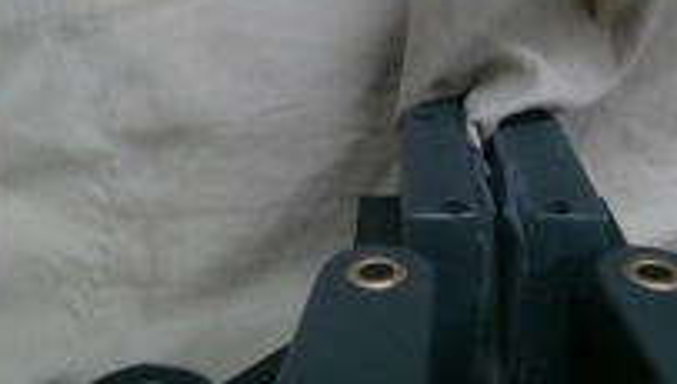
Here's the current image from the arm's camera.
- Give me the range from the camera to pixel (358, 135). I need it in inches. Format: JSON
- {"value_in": 4.8}
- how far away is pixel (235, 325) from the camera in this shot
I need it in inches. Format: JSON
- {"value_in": 4.2}
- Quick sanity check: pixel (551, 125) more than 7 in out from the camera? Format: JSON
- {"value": false}
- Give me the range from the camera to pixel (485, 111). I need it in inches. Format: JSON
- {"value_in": 4.3}
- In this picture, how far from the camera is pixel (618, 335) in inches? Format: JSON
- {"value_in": 2.6}
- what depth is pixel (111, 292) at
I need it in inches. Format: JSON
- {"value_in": 4.1}
